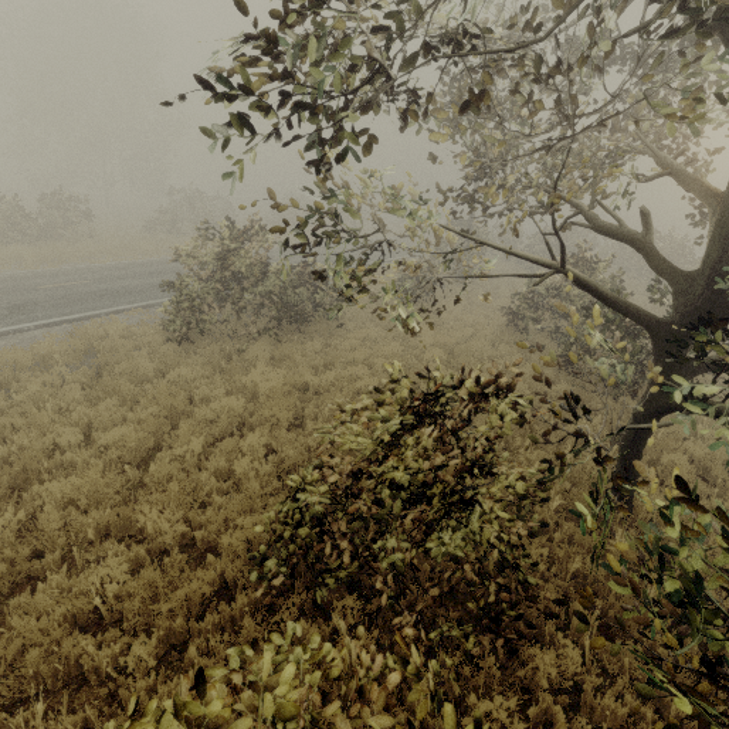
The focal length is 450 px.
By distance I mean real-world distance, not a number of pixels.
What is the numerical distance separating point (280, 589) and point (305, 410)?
4.53 m

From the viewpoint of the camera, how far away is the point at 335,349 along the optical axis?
13012mm

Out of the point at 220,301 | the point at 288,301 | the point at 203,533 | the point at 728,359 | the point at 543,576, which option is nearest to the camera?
the point at 728,359

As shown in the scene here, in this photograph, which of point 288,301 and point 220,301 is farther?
point 220,301

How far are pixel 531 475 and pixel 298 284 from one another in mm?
10786

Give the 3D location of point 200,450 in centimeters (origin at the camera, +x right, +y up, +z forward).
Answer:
(-271, -142, 785)

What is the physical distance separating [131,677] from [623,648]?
5.06 m

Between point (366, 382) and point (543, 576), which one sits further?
point (366, 382)

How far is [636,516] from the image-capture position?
6.89 metres

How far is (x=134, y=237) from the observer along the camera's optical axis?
29.2 meters

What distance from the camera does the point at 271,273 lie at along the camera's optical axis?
513 inches

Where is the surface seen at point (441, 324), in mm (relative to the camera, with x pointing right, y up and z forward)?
(2886, 1506, 16483)

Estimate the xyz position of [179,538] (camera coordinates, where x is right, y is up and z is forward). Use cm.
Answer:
(-247, -233, 640)

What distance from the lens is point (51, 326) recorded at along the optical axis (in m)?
13.7

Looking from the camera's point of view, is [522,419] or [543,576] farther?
[543,576]

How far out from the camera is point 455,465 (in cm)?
385

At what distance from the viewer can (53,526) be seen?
5962 millimetres

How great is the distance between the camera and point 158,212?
31407 mm

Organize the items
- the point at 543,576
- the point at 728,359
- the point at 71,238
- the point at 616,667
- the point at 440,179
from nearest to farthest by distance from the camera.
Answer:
the point at 728,359 → the point at 616,667 → the point at 543,576 → the point at 71,238 → the point at 440,179

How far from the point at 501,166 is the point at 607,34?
3.79 meters

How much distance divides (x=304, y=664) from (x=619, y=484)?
2.48 metres
